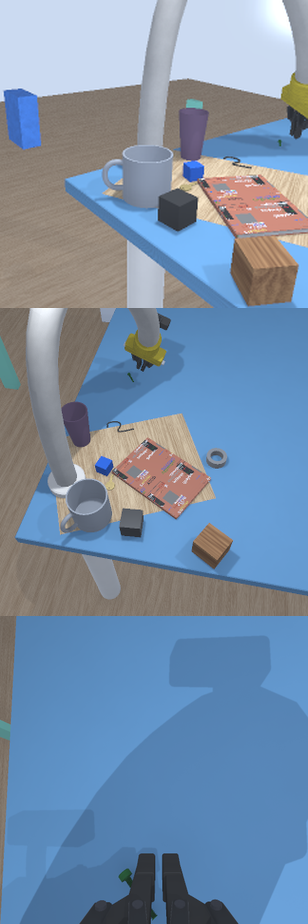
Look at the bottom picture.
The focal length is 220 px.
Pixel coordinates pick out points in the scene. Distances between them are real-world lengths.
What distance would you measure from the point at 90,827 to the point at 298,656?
0.718ft

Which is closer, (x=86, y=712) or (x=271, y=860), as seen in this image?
(x=271, y=860)

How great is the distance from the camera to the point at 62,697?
24.5 cm

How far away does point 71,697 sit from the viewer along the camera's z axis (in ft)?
0.790

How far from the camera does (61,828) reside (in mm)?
206

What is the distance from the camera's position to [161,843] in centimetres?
17.3

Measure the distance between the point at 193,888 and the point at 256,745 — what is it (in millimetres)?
114

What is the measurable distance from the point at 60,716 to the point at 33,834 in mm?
120

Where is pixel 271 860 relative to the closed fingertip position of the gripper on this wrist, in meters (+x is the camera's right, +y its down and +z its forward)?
(0.075, 0.000, 0.006)

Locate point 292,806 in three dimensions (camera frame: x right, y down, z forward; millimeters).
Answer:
(94, 25, 149)

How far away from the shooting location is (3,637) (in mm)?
1892

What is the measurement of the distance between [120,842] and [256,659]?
0.614ft

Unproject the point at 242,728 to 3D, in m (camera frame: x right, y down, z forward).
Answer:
(0.069, -0.032, 0.173)

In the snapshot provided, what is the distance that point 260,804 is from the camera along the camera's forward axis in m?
0.156

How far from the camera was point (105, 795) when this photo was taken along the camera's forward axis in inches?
7.85

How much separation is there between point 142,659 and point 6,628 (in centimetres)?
233.7

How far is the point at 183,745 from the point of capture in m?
0.186

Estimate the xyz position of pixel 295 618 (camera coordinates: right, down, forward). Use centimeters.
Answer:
(11.5, -12.4, 18.0)

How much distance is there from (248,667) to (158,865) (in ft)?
0.573

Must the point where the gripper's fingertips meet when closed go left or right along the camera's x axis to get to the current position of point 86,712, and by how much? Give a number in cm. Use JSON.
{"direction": "left", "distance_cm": 7.2}

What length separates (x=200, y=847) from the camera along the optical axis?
0.534ft
